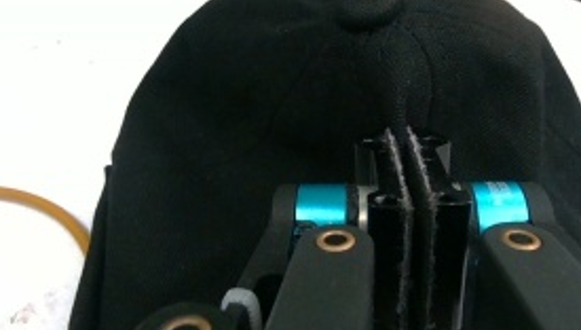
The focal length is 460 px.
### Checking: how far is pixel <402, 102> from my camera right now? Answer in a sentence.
The camera's distance to pixel <402, 102> comes out to 4.5 inches.

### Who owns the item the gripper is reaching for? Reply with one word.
Unknown

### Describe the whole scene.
A black fabric cap lies on a white surface and fills most of the view. A gripper with dark arms, blue cylindrical parts and two black jaws is in front of it, with the jaws close together. At the left edge, part of a thin yellowish-brown curved object is visible.

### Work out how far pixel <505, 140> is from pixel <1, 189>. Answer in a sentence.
In the real scene, pixel <505, 140> and pixel <1, 189> are separated by 8.2 inches, point to point.

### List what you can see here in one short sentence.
There is a black cap, a robot gripper with black and blue parts, and part of a thin yellowish-brown curved object on a white surface.

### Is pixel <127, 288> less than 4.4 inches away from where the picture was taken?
no

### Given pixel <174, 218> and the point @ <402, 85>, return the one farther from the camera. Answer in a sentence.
Of pixel <174, 218> and the point @ <402, 85>, the one farther from the camera is pixel <174, 218>.

